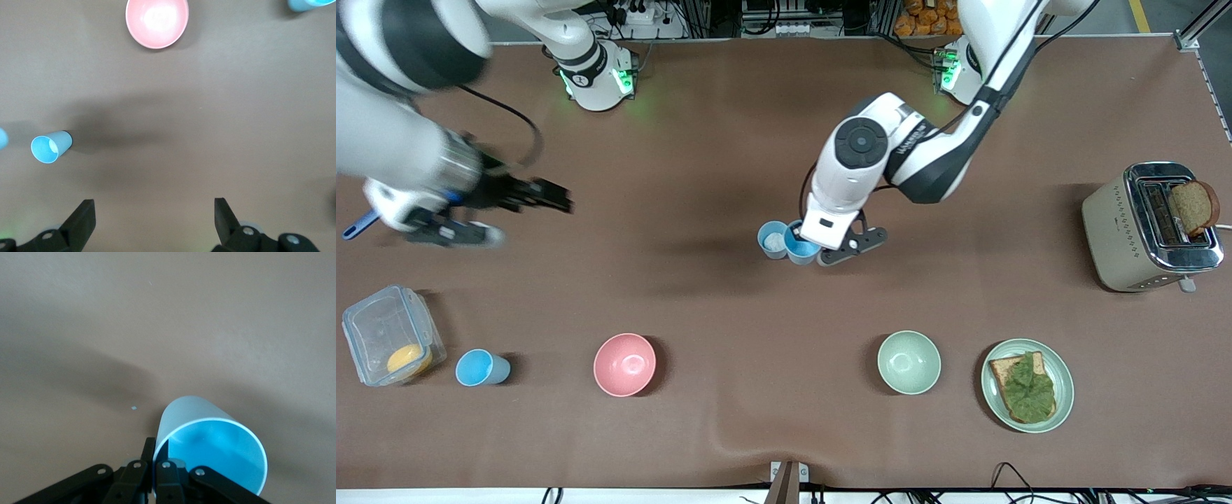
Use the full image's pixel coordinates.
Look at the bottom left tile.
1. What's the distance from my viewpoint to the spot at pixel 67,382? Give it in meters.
0.326 meters or so.
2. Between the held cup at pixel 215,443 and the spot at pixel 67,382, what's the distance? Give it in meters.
Close to 0.253 meters.
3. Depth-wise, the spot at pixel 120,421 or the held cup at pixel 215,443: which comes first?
the held cup at pixel 215,443
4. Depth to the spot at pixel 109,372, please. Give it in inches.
12.9 inches, roughly.
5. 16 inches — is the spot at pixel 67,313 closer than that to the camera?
Yes.
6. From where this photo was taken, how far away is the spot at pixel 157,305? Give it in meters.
Close to 0.311 meters.
